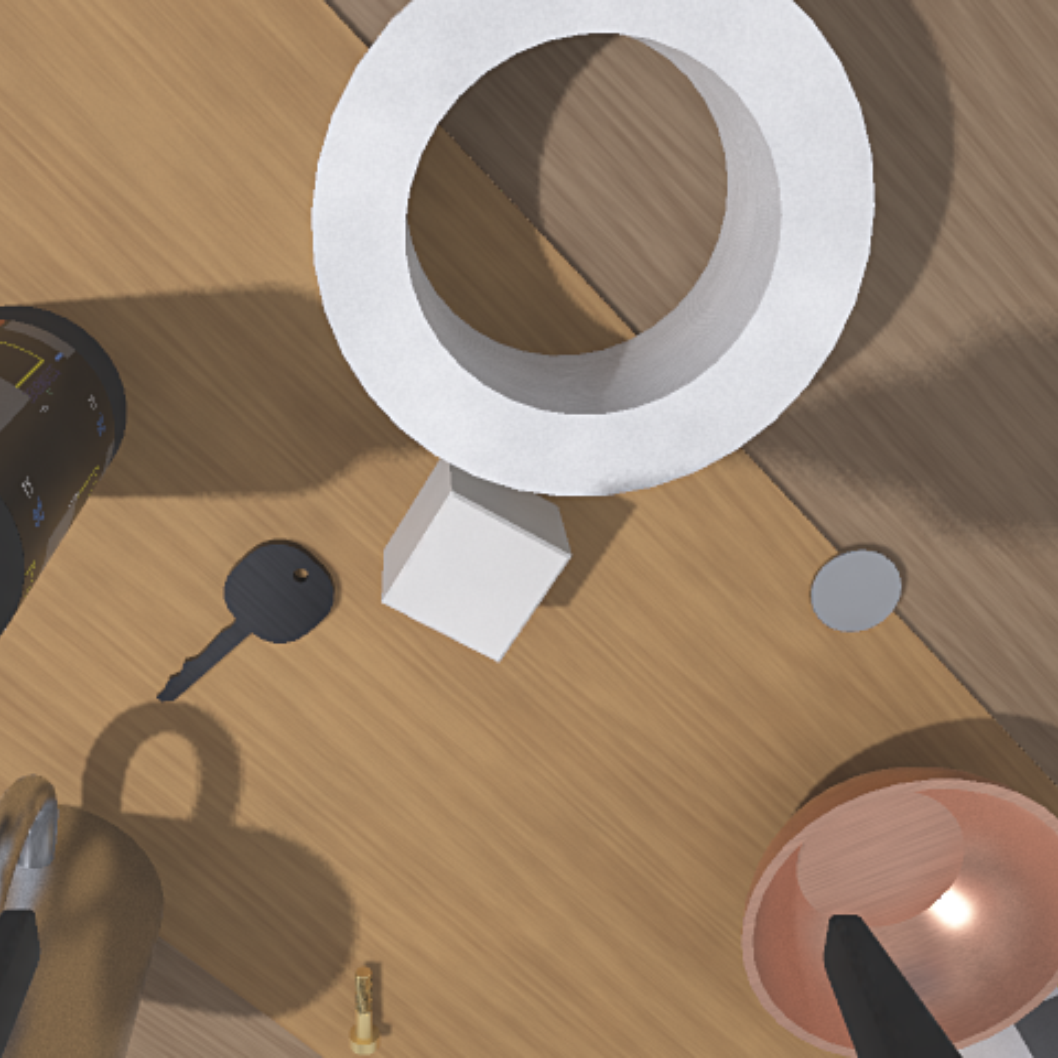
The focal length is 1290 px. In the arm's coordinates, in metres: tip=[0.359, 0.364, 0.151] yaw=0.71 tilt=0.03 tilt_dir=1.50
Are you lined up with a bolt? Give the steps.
Bolt: at (364, 1026)
Spot straight below the gripper: (421, 444)
Offset right in the image ≈ -0.017 m
Offset up in the image ≈ -0.184 m
Image right, in the arm's axes = (cos(yaw), sin(yaw)) = (cos(0.71), sin(0.71)) = (0.758, 0.652)
Image up, in the arm's axes = (-sin(yaw), cos(yaw)) = (-0.652, 0.758)
Move = offset right * image right + offset up * image up = -0.017 * (0.758, 0.652) + (-0.184) * (-0.652, 0.758) = (0.107, -0.151) m
Target = tip + move = (0.359, 0.364) + (0.107, -0.151) = (0.466, 0.213) m
Distance to move = sqrt(0.107^2 + (-0.151)^2) = 0.185 m
Lined up (within 0.02 m)? 0.185 >= 0.02, so no
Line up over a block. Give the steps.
Block: at (474, 558)
Spot straight below the gripper: (421, 444)
Offset right in the image ≈ 0.012 m
Offset up in the image ≈ -0.017 m
Image right, in the arm's axes = (cos(yaw), sin(yaw)) = (cos(0.71), sin(0.71)) = (0.758, 0.652)
Image up, in the arm's axes = (-sin(yaw), cos(yaw)) = (-0.652, 0.758)
Move = offset right * image right + offset up * image up = 0.012 * (0.758, 0.652) + (-0.017) * (-0.652, 0.758) = (0.020, -0.005) m
Target = tip + move = (0.359, 0.364) + (0.020, -0.005) = (0.379, 0.359) m
Distance to move = sqrt(0.020^2 + (-0.005)^2) = 0.021 m
Lined up to begin with (within 0.02 m)? 0.021 >= 0.02, so no
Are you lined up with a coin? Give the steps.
Coin: at (856, 589)
Spot straight below the gripper: (421, 444)
Offset right in the image ≈ 0.115 m
Offset up in the image ≈ -0.040 m
Image right, in the arm's axes = (cos(yaw), sin(yaw)) = (cos(0.71), sin(0.71)) = (0.758, 0.652)
Image up, in the arm's axes = (-sin(yaw), cos(yaw)) = (-0.652, 0.758)
Move = offset right * image right + offset up * image up = 0.115 * (0.758, 0.652) + (-0.040) * (-0.652, 0.758) = (0.113, 0.045) m
Target = tip + move = (0.359, 0.364) + (0.113, 0.045) = (0.472, 0.409) m
Distance to move = sqrt(0.113^2 + 0.045^2) = 0.122 m
Lined up (within 0.02 m)? 0.122 >= 0.02, so no
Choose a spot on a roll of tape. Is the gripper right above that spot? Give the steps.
Roll of tape: at (651, 378)
Spot straight below the gripper: (421, 444)
Offset right in the image ≈ 0.050 m
Offset up in the image ≈ 0.028 m
Image right, in the arm's axes = (cos(yaw), sin(yaw)) = (cos(0.71), sin(0.71)) = (0.758, 0.652)
Image up, in the arm's axes = (-sin(yaw), cos(yaw)) = (-0.652, 0.758)
Move = offset right * image right + offset up * image up = 0.050 * (0.758, 0.652) + 0.028 * (-0.652, 0.758) = (0.020, 0.054) m
Target = tip + move = (0.359, 0.364) + (0.020, 0.054) = (0.379, 0.418) m
Distance to move = sqrt(0.020^2 + 0.054^2) = 0.058 m
Lined up (within 0.02 m)? 0.058 >= 0.02, so no
